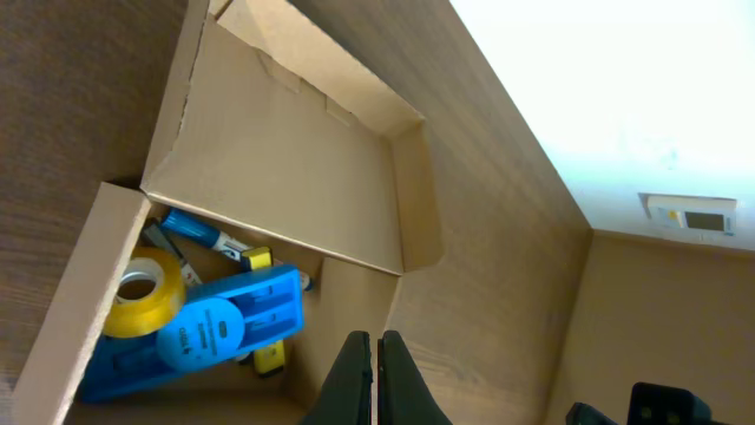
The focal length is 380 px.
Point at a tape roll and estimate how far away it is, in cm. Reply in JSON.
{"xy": [150, 296], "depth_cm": 22.0}
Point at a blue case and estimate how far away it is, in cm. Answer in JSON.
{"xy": [240, 314], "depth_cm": 26.1}
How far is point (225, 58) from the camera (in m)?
0.23
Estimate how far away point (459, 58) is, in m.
0.48
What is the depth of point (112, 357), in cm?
24.2
